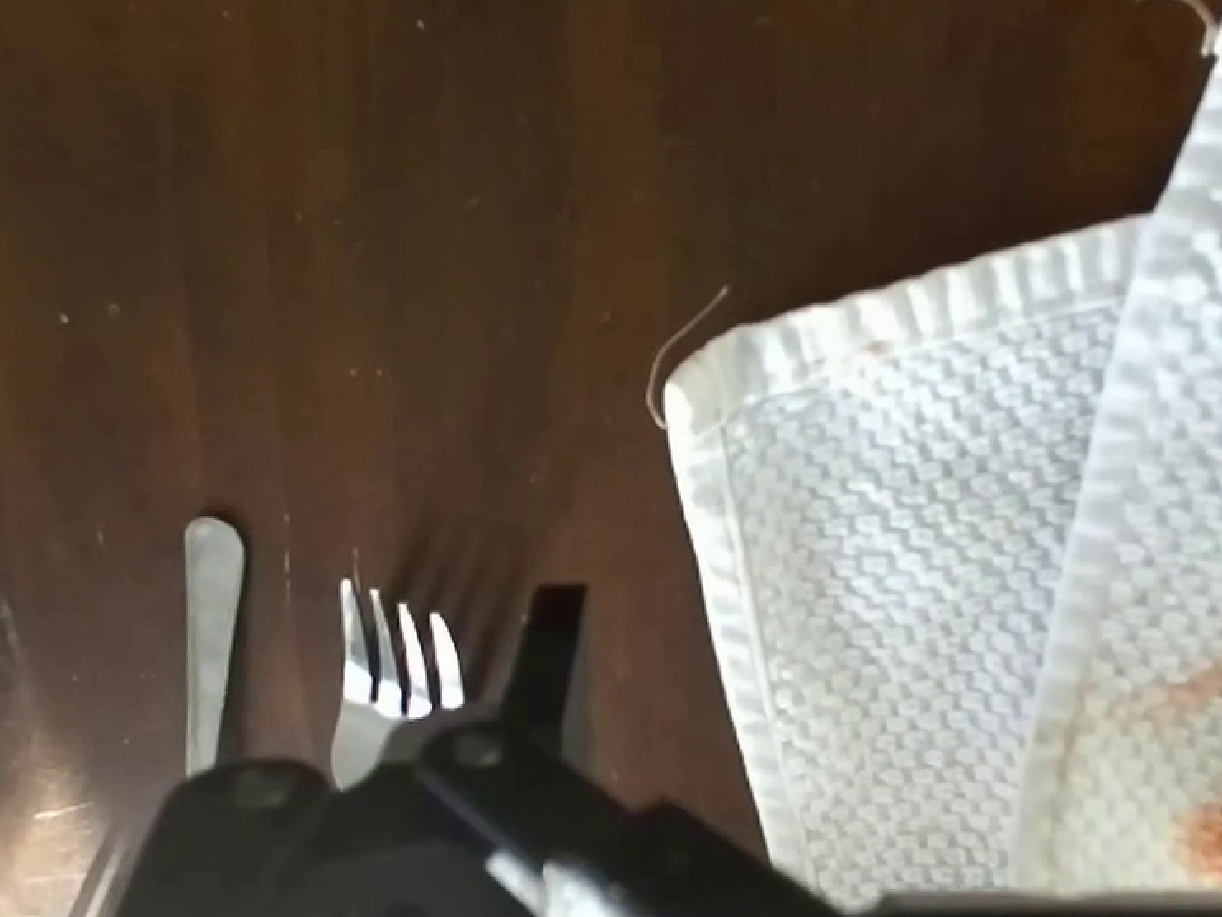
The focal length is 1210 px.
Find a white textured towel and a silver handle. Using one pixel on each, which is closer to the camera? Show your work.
White textured towel: at (901, 596), depth ≈ 20.8 cm
Silver handle: at (213, 630), depth ≈ 25.7 cm
Compare the depths: 20.8 < 25.7
Closer to the camera: white textured towel
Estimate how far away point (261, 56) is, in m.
0.21
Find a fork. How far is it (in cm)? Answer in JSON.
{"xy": [399, 677], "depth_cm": 24.7}
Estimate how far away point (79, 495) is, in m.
0.25
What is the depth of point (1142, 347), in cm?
18.6
